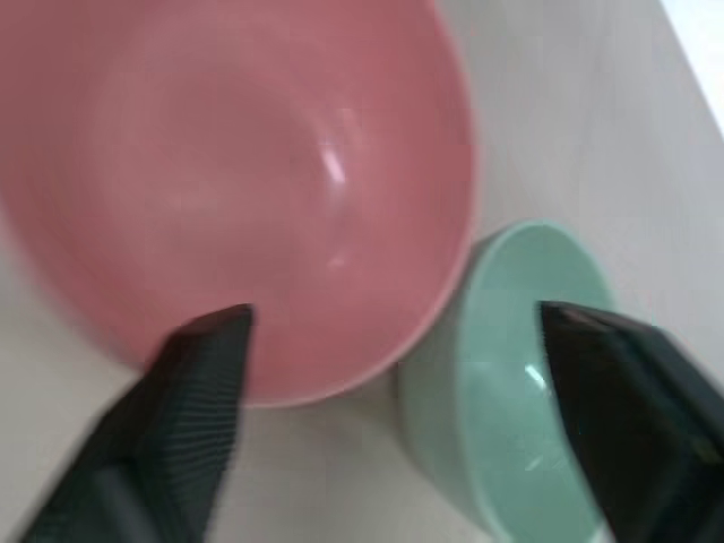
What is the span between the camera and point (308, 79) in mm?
178

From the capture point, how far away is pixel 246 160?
168 mm

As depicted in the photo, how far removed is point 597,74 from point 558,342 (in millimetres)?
367

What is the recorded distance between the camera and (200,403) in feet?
0.226

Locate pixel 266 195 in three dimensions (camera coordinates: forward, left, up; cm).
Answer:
(17.2, 3.4, 2.9)

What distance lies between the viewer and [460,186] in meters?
0.163

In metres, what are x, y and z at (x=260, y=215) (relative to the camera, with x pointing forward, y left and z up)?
(0.170, 0.036, 0.021)

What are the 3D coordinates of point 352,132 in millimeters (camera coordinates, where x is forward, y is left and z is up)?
(184, 1, 57)

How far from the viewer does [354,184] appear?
0.183 m

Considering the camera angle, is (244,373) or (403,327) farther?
(403,327)

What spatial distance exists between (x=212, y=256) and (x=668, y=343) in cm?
13.3

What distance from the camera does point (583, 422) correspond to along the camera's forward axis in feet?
0.262

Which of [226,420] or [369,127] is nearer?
[226,420]

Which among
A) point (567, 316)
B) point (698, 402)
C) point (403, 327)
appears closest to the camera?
point (698, 402)

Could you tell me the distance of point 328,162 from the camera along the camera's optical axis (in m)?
0.183

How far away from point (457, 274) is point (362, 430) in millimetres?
77

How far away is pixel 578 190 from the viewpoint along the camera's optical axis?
32.5cm

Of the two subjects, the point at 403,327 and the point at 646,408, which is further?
the point at 403,327

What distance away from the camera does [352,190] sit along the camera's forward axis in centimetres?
18.3

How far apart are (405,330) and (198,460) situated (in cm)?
8.6

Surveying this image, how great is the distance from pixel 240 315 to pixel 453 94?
0.123 meters

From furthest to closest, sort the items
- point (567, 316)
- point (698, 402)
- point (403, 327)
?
point (403, 327) > point (567, 316) > point (698, 402)

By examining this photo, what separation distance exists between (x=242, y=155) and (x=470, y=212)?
86 millimetres
